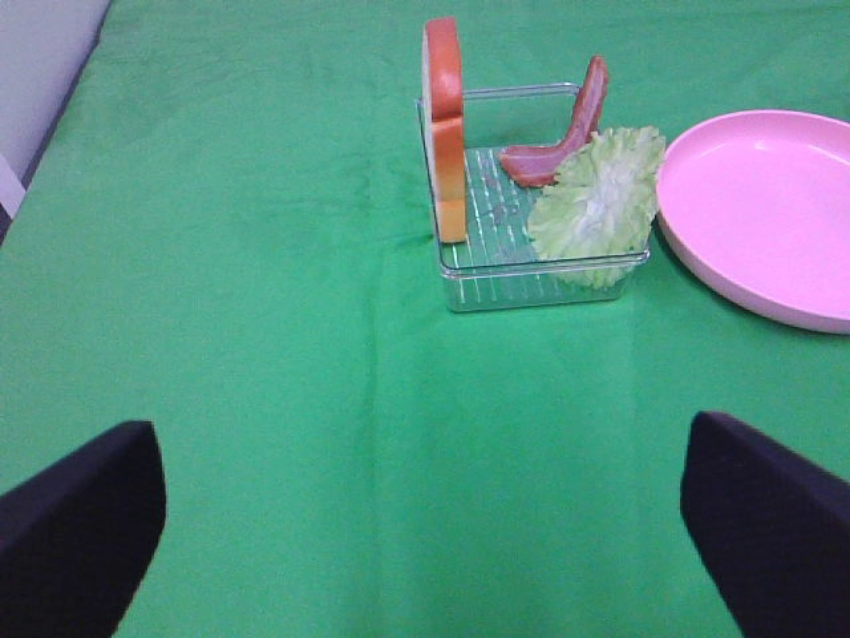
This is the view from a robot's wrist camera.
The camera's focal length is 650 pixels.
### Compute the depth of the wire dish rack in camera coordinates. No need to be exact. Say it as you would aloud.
forty-one centimetres

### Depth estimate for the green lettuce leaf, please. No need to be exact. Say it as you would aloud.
forty-six centimetres

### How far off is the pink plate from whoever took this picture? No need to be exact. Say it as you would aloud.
fifty centimetres

